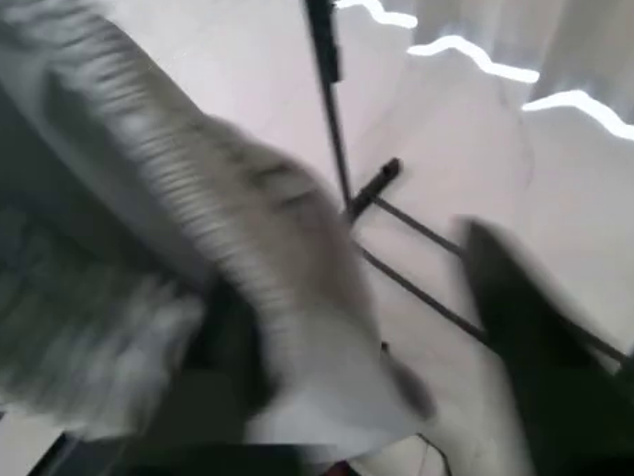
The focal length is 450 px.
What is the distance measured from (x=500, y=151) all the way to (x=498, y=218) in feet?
0.682

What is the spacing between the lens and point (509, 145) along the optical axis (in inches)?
47.05

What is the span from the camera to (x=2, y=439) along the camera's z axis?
0.340 meters

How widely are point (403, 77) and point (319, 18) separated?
754 mm

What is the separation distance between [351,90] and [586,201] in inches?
28.63

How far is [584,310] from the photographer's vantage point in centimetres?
96.7

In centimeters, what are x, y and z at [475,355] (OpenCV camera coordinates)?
(34.3, 25.5, 95.6)

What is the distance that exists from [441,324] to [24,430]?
0.834 m

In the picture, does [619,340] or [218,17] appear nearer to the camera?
[619,340]

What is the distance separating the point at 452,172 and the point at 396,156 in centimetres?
16.2

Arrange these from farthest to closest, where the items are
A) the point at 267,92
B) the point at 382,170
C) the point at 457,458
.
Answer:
the point at 267,92
the point at 382,170
the point at 457,458

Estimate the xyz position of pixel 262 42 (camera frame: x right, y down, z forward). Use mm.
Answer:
(-183, -666, 1538)

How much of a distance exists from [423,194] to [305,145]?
0.375 metres

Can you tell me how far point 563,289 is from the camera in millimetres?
996

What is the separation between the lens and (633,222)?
41.09 inches

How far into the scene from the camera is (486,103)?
1.269 meters

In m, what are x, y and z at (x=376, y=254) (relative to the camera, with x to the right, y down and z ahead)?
(0.148, 0.041, 1.109)

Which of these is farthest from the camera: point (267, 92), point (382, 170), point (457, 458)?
point (267, 92)

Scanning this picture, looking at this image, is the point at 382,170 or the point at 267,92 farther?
the point at 267,92

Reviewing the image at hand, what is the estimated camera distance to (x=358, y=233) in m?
1.144

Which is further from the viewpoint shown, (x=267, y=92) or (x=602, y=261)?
(x=267, y=92)

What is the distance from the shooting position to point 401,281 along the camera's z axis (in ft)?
3.502

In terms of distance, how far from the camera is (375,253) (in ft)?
3.646
